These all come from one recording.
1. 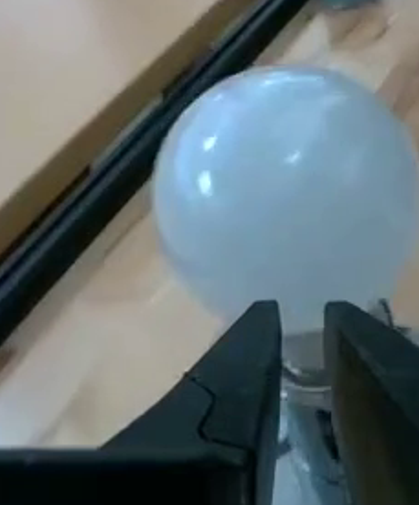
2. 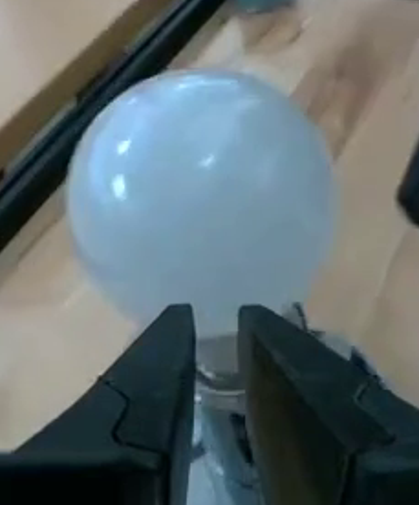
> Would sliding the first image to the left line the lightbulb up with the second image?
yes
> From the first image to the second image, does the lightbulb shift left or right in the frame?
left
